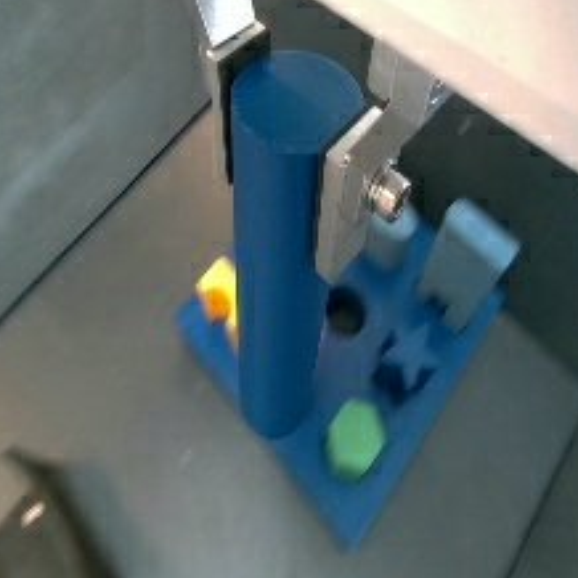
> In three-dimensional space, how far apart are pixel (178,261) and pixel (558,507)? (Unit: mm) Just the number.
421
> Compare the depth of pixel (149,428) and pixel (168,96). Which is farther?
pixel (168,96)
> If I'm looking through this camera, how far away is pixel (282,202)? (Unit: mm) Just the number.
123
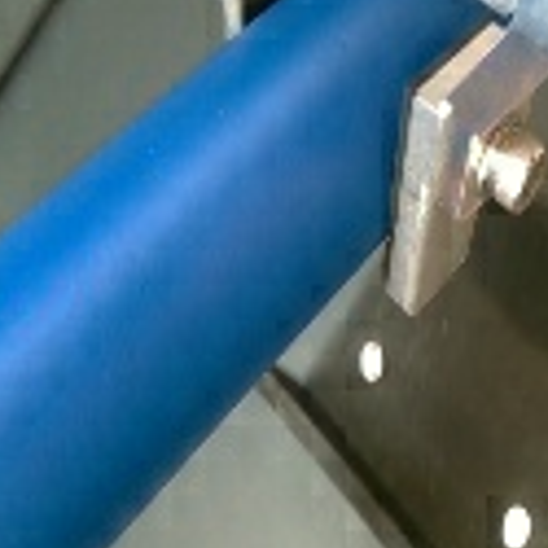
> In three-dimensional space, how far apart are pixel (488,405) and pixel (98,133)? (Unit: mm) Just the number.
242
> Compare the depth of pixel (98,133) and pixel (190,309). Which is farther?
pixel (98,133)
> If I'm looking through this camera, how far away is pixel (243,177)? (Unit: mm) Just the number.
116
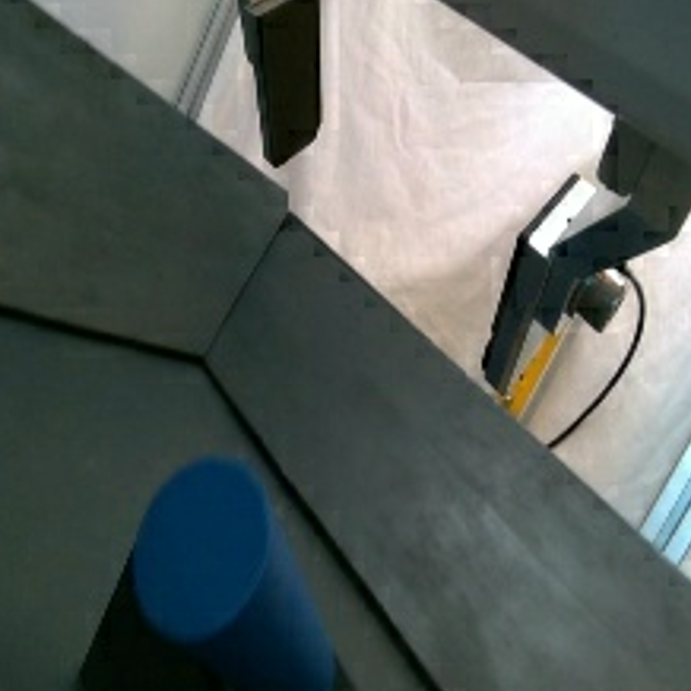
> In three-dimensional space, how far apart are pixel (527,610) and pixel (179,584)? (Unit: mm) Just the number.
328
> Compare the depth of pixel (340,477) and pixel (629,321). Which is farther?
pixel (629,321)
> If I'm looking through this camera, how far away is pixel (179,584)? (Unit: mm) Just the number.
140
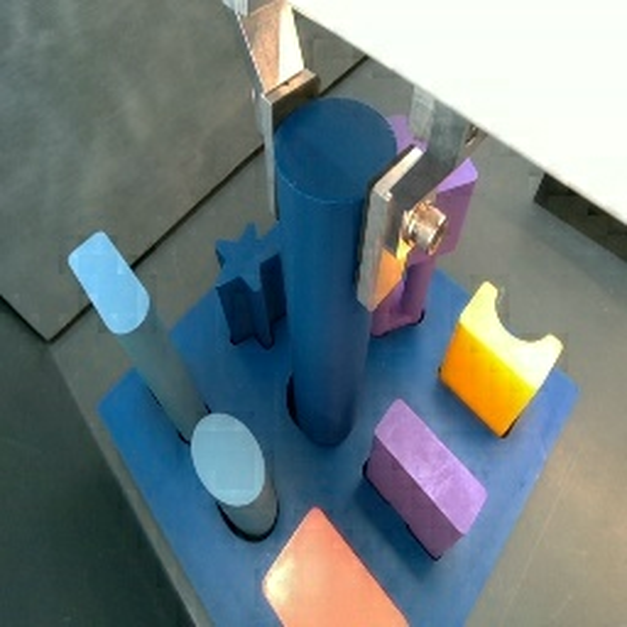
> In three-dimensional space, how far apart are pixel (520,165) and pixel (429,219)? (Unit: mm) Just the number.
366
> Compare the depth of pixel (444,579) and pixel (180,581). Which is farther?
pixel (180,581)
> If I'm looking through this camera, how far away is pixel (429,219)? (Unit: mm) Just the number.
110
